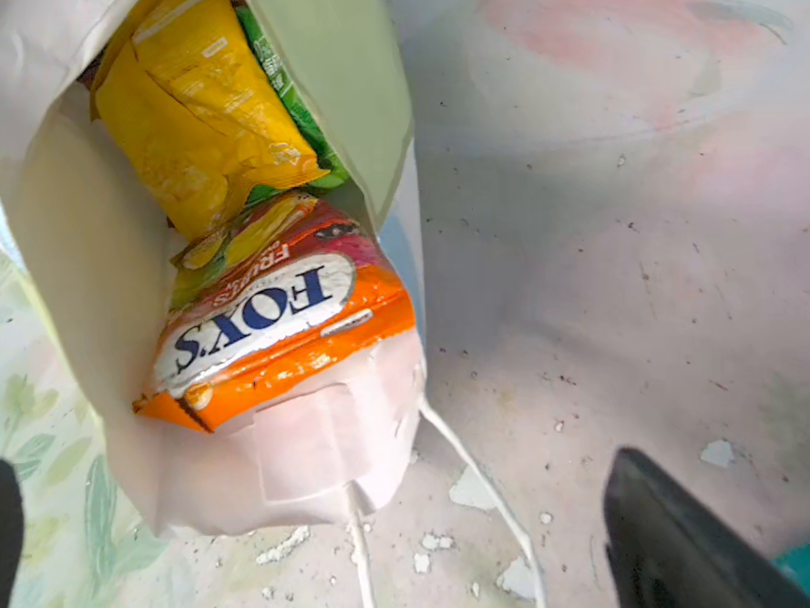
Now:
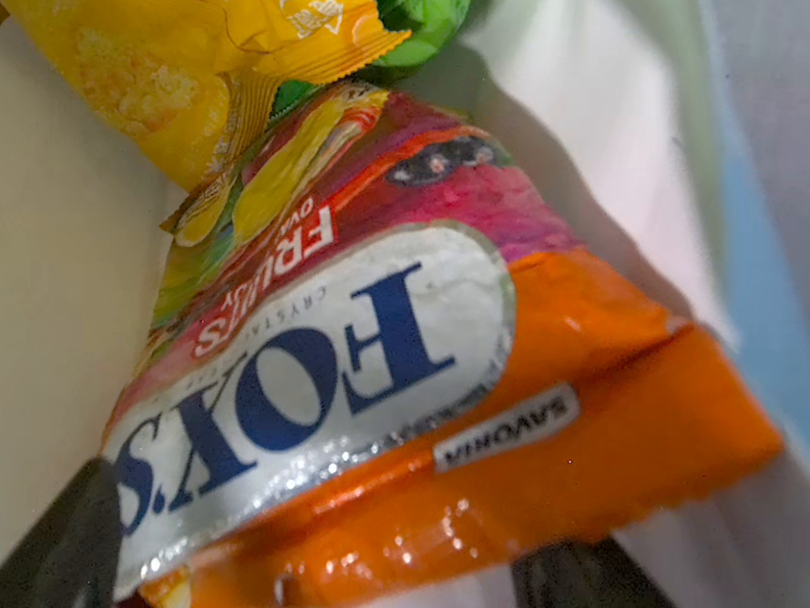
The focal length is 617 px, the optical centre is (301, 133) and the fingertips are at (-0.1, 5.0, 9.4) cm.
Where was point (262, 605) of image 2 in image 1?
[243, 394]
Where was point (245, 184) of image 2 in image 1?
[233, 237]
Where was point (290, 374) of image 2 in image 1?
[267, 302]
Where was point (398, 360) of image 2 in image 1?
[312, 296]
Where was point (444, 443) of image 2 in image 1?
[325, 328]
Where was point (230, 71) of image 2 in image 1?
[230, 174]
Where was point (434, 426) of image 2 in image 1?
[321, 321]
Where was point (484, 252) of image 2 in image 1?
[348, 263]
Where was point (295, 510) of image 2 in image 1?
[262, 357]
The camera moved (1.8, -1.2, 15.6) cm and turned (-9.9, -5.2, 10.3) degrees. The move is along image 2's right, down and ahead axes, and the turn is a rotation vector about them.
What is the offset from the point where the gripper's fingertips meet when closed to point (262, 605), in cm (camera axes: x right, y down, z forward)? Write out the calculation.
Same point in image 1: (243, 394)
Lens distortion: small
With the camera's turn undone = (243, 394) rotated by (9.9, 5.2, -10.3) degrees = (336, 277)
Shift in y = 277 − 605 = -328 px
Pixels from centre = 277 − 133 = 144 px
Depth = (focal length × move down − pixels from centre × move ahead) ÷ shift = (617 × (-1.2) − 144 × 15.6) ÷ (-328) = (-740.4 − 2246.4) ÷ (-328) = -2986.8 ÷ (-328) = 9.1 cm
Right of the camera ≈ -0.6 cm
Down from the camera ≈ 6.5 cm
From the fingertips = (right, down, depth) − fingertips = (-0.6, 6.5, 9.1) − (-0.1, 5.0, 9.4) = (-0.5, 1.5, -0.3) cm
Between the fingers? maybe
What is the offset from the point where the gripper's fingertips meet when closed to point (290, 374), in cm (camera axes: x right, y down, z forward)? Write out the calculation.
Same point in image 1: (267, 302)
Lens distortion: small
With the camera's turn undone = (267, 302) rotated by (9.9, 5.2, -10.3) degrees = (344, 190)
Shift in y = 190 − 374 = -184 px
Pixels from centre = 190 − 133 = 57 px
Depth = (focal length × move down − pixels from centre × move ahead) ÷ shift = (617 × (-1.2) − 57 × 15.6) ÷ (-184) = (-740.4 − 889.2) ÷ (-184) = -1629.6 ÷ (-184) = 8.9 cm
Right of the camera ≈ -0.2 cm
Down from the camera ≈ 3.2 cm
From the fingertips = (right, down, depth) − fingertips = (-0.2, 3.2, 8.9) − (-0.1, 5.0, 9.4) = (-0.1, -1.8, -0.5) cm
Between the fingers? no
